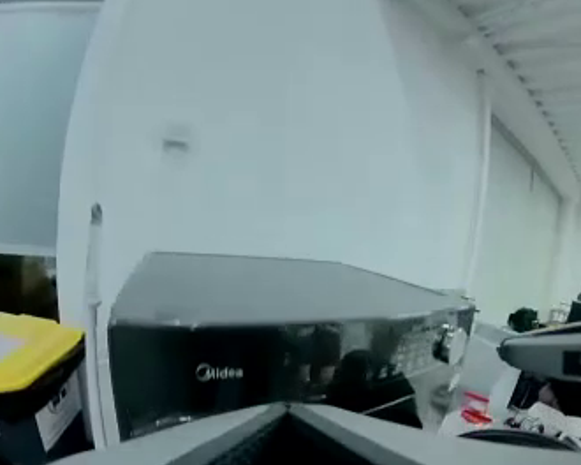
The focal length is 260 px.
est. distance the point at (173, 287) to the point at (344, 249) (centimeters):
98.7
est. distance the point at (499, 228) to the point at (321, 314) (centimeters):
278.3
est. distance the point at (106, 85) to the point at (263, 171) (centimeters):
64.7
the point at (344, 249) camera depth (centimeters):
122.3
farther-by the point at (499, 228) vs the point at (263, 171) (centimeters):
119.7
the point at (173, 287) z-depth (centimeters):
32.2
which farther the point at (106, 85) vs the point at (321, 314):
point at (106, 85)
